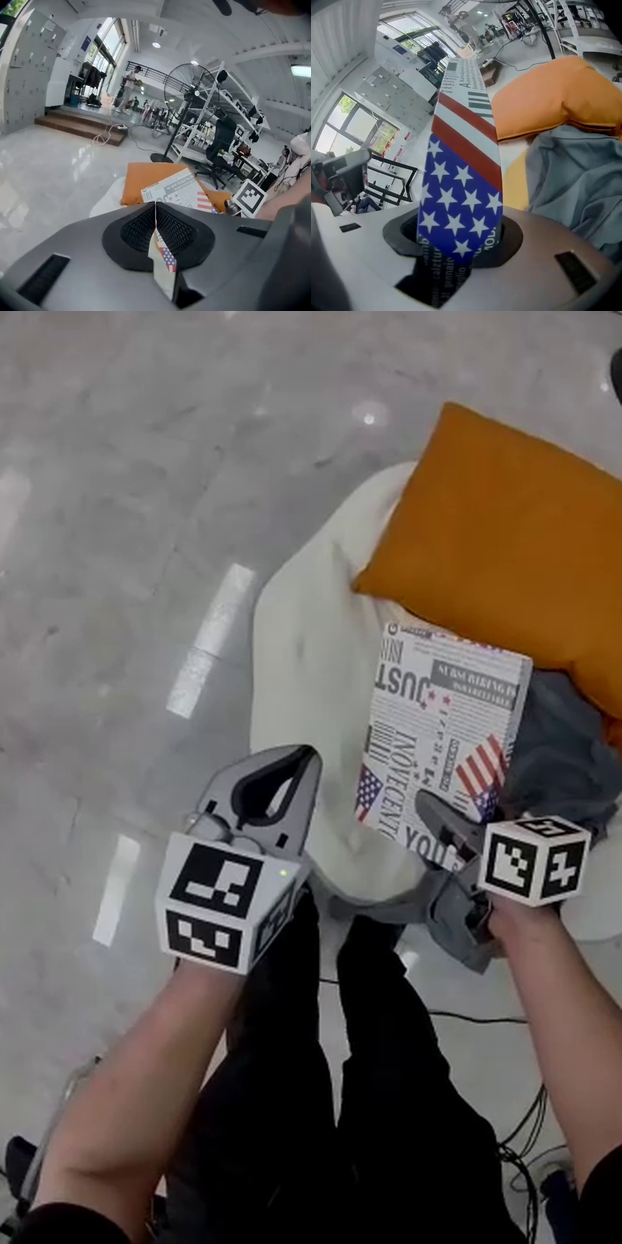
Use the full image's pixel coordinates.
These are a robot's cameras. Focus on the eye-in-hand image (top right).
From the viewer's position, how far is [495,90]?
0.925 metres

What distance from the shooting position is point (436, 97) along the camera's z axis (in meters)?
2.149

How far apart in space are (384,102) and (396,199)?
2.030 metres

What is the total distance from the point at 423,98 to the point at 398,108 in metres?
0.717

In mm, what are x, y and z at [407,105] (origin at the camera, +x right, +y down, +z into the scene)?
(-1371, -1206, 1735)

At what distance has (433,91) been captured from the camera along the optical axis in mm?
2100

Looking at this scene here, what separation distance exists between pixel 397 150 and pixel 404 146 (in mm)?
207

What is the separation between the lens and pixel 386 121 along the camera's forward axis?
1.964 meters

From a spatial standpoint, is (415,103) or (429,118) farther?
(429,118)

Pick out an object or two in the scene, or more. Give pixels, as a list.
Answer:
- book (463,176)

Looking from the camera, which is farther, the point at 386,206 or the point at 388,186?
the point at 388,186

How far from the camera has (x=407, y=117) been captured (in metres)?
1.784

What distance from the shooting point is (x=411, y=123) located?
1899mm

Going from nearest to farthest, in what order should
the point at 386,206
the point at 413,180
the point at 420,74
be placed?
the point at 413,180
the point at 386,206
the point at 420,74

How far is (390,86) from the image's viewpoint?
1.361m

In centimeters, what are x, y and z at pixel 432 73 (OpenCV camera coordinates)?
(-104.8, -280.0, 235.6)

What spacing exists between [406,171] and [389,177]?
790 millimetres

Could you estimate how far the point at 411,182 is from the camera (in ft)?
3.704
